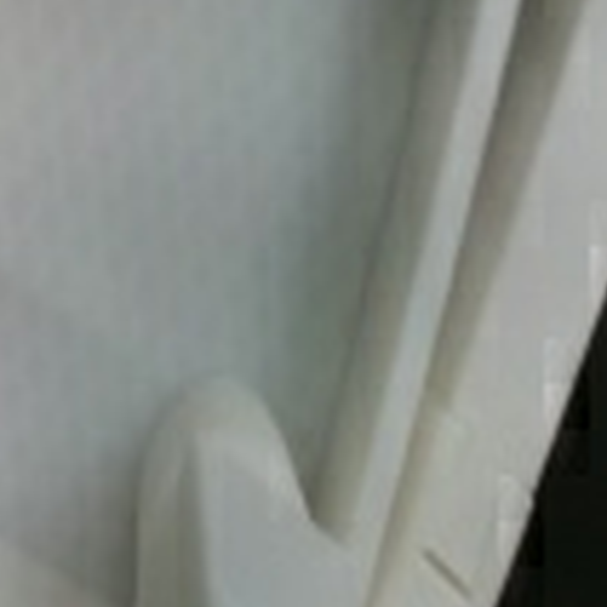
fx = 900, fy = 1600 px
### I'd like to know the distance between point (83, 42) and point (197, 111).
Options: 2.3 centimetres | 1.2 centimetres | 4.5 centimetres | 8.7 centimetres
2.3 centimetres

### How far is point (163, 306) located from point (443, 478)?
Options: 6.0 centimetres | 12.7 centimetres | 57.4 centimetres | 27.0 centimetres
6.0 centimetres

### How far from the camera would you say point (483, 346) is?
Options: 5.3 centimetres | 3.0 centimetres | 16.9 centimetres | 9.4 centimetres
16.9 centimetres

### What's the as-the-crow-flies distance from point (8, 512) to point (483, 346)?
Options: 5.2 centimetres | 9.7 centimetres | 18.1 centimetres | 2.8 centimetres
9.7 centimetres

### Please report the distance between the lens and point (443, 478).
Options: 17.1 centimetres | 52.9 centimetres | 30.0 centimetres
17.1 centimetres

